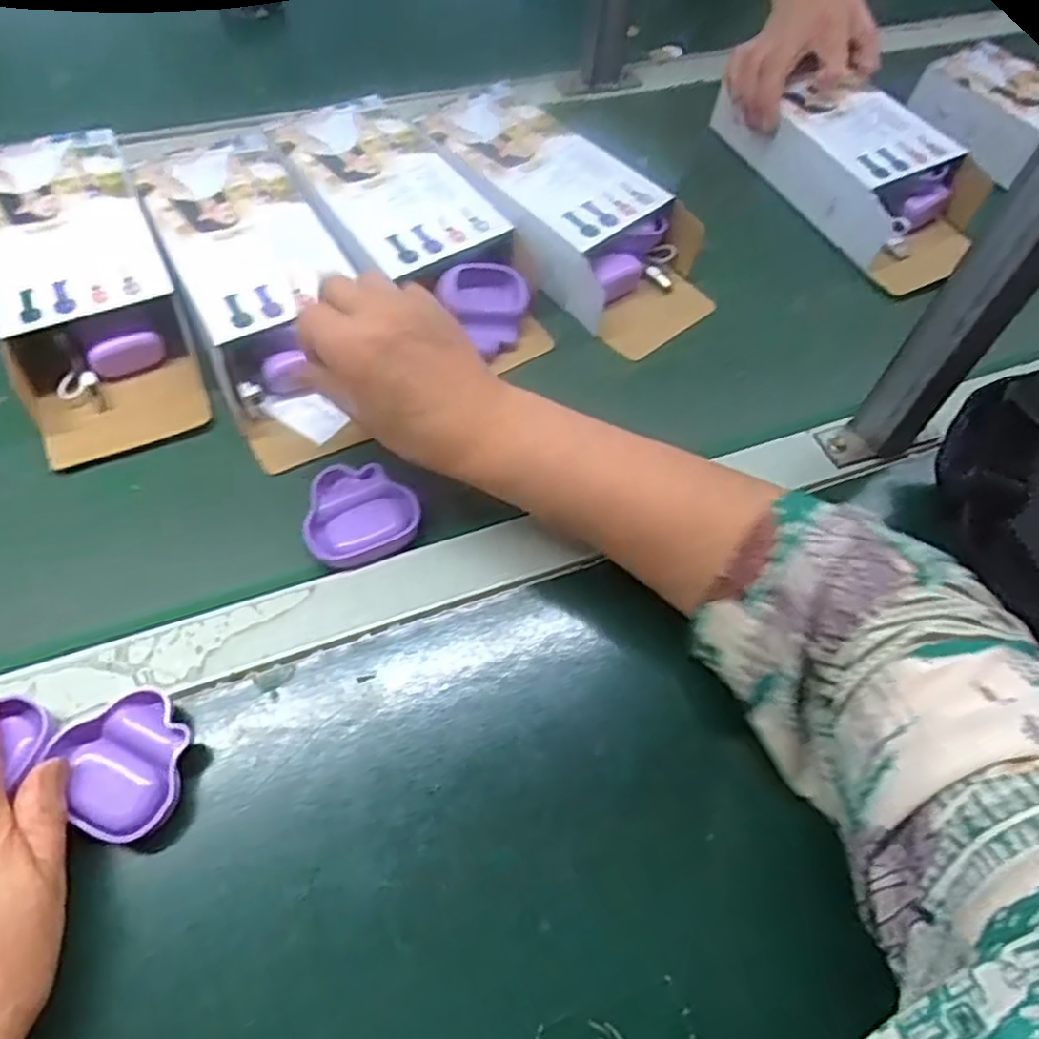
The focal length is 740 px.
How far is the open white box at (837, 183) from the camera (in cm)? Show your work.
Opposite edges: (723, 82), (936, 283)
Real size ≈ 22.8 cm
Size in pixels = sqrt((936 - 723)^2 + (283 - 82)^2) = 293 px
Distance = focal length * real size / size in pixels = 740 * 22.8 / 293 = 57.6 cm
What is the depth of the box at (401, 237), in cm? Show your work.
Opposite edges: (304, 113), (546, 353)
Real size ≈ 24.0 cm
Size in pixels = sqrt((546 - 304)^2 + (353 - 113)^2) = 341 px
Distance = focal length * real size / size in pixels = 740 * 24.0 / 341 = 52.1 cm
